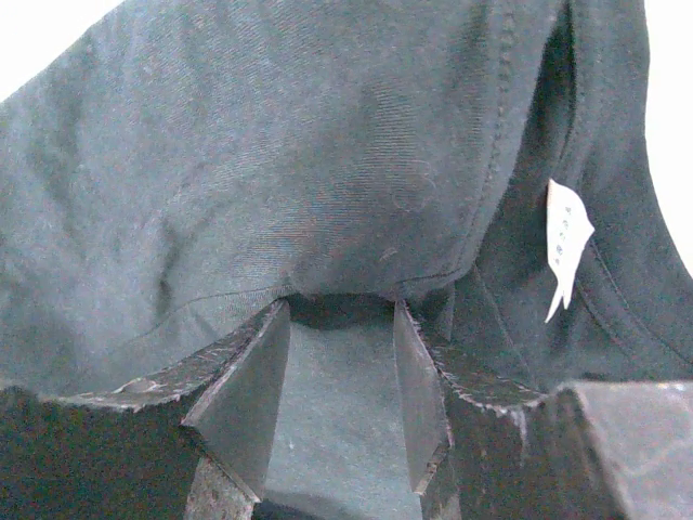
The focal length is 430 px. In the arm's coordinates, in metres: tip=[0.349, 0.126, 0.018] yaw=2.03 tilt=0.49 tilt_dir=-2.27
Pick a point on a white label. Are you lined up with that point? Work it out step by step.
White label: pixel (569, 226)
Where the gripper would land: (341, 308)
Offset right in the picture ~ 0.071 m
Offset up in the picture ~ 0.034 m
Picture right, in the arm's axes = (cos(yaw), sin(yaw)) = (cos(2.03), sin(2.03)) = (-0.443, 0.896)
Picture up, in the arm's axes = (-sin(yaw), cos(yaw)) = (-0.896, -0.443)
Move = offset right * picture right + offset up * picture up = 0.071 * (-0.443, 0.896) + 0.034 * (-0.896, -0.443) = (-0.062, 0.049) m
New position = tip + move = (0.349, 0.126) + (-0.062, 0.049) = (0.287, 0.175) m
Distance to move = sqrt((-0.062)**2 + 0.049**2) = 0.079 m
Lined up (within 0.02 m)? 0.079 >= 0.02, so no
